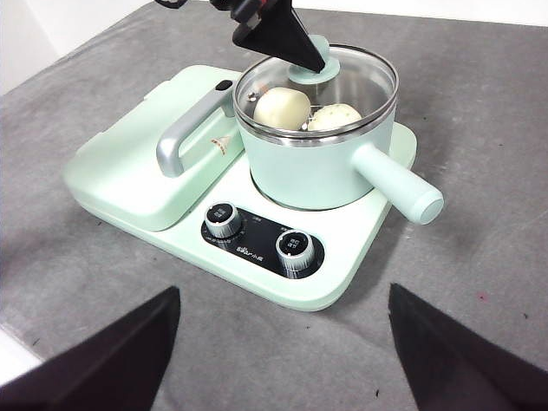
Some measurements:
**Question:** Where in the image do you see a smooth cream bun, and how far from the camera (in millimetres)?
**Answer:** (281, 107), 404 millimeters

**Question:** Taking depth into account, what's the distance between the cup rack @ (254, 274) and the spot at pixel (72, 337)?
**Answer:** not in view

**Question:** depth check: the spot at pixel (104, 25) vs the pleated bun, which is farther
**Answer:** the spot at pixel (104, 25)

